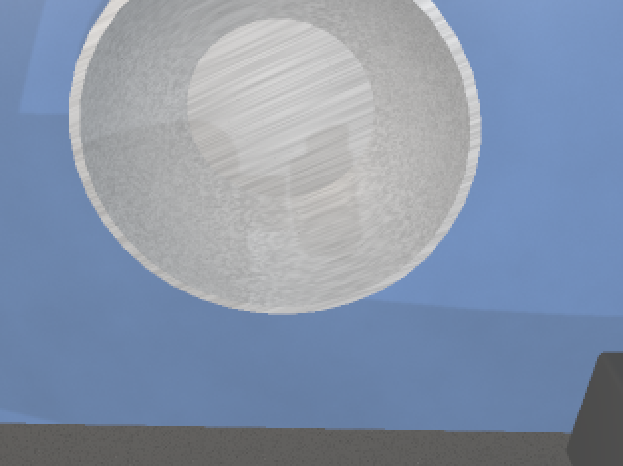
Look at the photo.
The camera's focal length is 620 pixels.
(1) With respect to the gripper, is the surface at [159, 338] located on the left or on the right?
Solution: Left.
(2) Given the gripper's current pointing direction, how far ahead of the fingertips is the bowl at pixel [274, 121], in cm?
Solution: 13.1 centimetres.
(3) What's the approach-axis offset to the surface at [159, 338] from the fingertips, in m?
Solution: 0.135 metres.
